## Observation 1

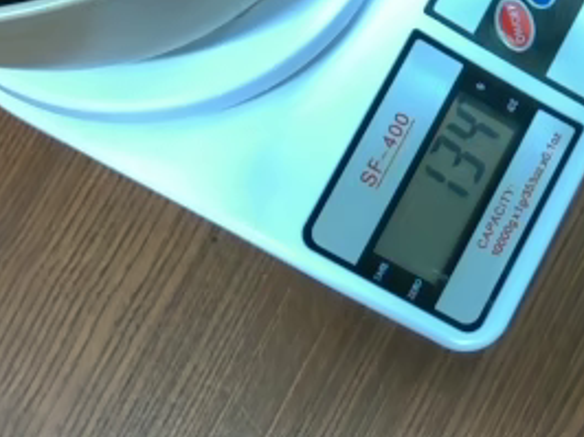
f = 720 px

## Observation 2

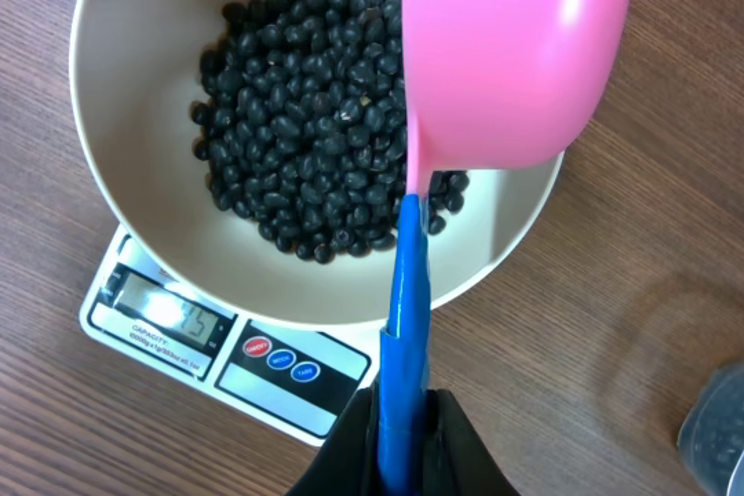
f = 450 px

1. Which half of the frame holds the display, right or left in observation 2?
left
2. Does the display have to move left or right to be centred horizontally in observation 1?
left
